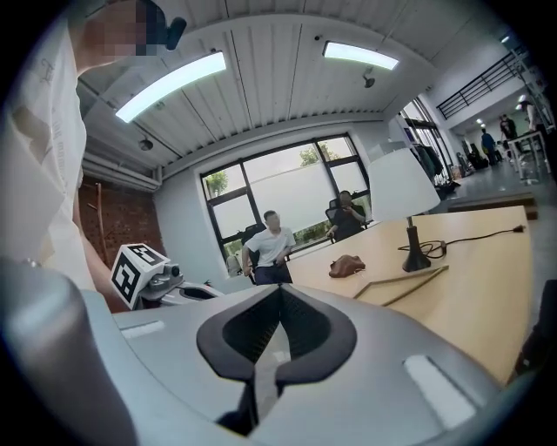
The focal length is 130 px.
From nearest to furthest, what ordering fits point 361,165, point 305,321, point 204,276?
point 305,321
point 204,276
point 361,165

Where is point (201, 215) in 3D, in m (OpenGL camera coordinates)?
(-1.488, 0.082, -2.228)

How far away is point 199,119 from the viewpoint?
1.506m

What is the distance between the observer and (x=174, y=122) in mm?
1309

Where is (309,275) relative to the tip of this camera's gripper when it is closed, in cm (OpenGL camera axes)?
(14.2, -21.4, -48.6)

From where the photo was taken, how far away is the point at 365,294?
1.029 feet

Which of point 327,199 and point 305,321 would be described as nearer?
point 305,321

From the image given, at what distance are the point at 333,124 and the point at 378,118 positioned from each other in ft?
4.487

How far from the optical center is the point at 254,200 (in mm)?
2529

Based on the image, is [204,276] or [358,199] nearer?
[204,276]

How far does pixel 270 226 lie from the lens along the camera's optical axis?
5.254 ft

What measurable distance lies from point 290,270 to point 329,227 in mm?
2102

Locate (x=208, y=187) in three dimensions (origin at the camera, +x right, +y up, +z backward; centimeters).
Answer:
(-154.0, 68.4, -252.7)

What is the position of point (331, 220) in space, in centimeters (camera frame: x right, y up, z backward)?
(86.7, -1.4, -218.9)

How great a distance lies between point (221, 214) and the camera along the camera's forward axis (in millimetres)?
2518

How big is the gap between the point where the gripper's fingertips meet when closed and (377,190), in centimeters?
37.0

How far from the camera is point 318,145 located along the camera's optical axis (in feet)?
8.724

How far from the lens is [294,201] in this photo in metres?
2.593

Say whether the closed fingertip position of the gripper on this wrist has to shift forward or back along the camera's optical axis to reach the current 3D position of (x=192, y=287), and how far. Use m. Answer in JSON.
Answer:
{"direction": "forward", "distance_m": 0.070}

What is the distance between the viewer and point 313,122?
2227 millimetres

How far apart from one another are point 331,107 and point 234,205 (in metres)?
2.813

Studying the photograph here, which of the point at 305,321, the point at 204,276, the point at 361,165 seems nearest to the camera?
the point at 305,321

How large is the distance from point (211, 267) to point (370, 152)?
3873 mm

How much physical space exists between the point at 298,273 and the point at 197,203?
2387 millimetres

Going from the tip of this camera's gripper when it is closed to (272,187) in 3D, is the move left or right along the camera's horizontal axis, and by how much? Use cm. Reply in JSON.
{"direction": "left", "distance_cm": 16.1}

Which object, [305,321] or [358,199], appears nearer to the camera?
[305,321]

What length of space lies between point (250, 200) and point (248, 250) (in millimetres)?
1226
